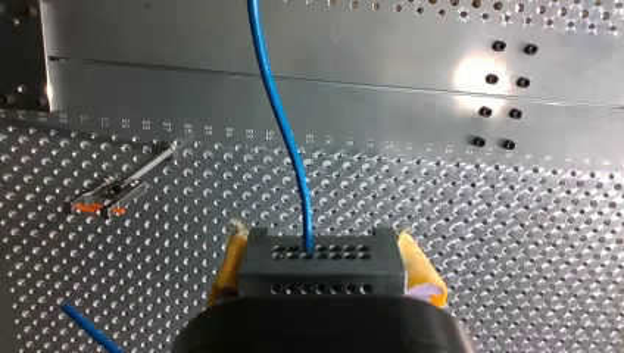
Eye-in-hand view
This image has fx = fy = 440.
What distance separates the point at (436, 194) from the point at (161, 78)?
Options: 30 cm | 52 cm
30 cm
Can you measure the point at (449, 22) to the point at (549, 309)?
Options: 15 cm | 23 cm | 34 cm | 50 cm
34 cm
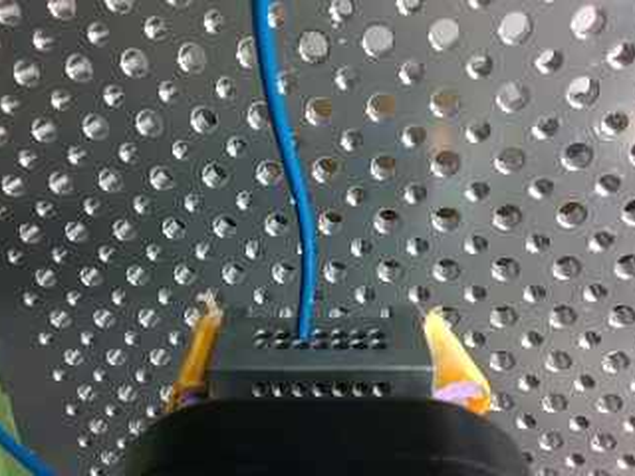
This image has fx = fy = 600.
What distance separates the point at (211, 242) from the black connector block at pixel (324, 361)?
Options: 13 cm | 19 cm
13 cm
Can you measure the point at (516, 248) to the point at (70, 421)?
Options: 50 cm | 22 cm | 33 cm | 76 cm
22 cm
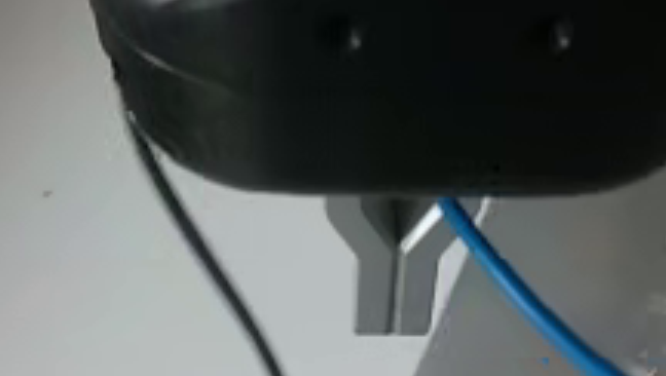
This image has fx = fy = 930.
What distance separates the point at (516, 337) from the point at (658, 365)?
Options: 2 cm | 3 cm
3 cm
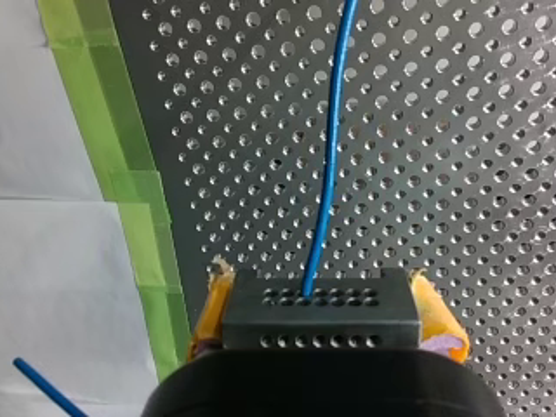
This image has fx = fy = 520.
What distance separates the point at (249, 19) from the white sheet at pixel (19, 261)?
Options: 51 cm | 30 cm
30 cm
